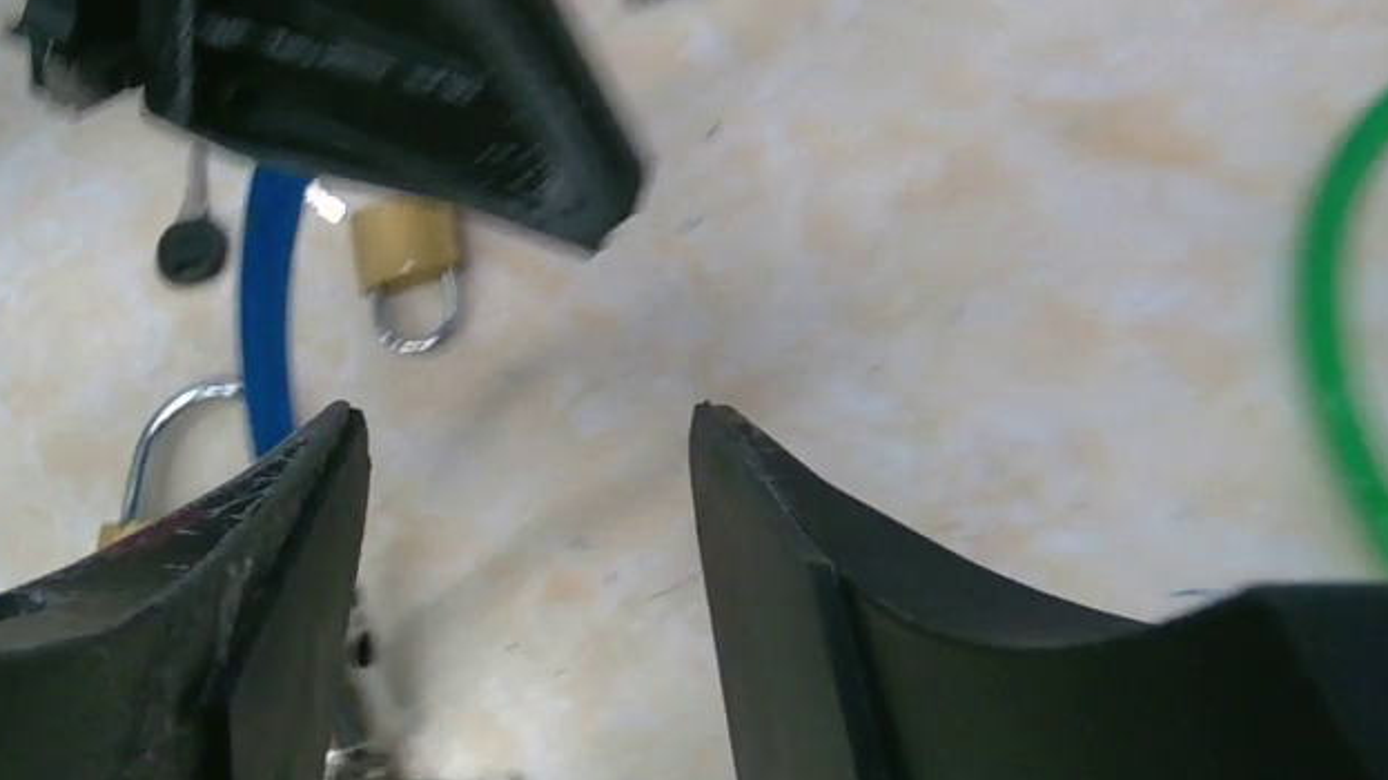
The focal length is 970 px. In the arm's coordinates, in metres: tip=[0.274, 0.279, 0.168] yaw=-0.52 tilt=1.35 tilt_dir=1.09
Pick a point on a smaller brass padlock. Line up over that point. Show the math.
Smaller brass padlock: pixel (408, 252)
Spot straight below the gripper: (623, 602)
Error right in the picture ≈ -0.071 m
Error up in the picture ≈ 0.116 m
Picture right, in the arm's axes = (cos(yaw), sin(yaw)) = (cos(-0.52), sin(-0.52)) = (0.868, -0.497)
Picture up, in the arm's axes = (-sin(yaw), cos(yaw)) = (0.497, 0.868)
Move = error right × picture right + error up × picture up = -0.071 × (0.868, -0.497) + 0.116 × (0.497, 0.868) = (-0.004, 0.136) m
New position = tip + move = (0.274, 0.279) + (-0.004, 0.136) = (0.270, 0.415) m
Length of the move = √((-0.004)² + 0.136²) = 0.136 m
Lined up before moving (within 0.02 m)? 0.136 ≥ 0.02, so no
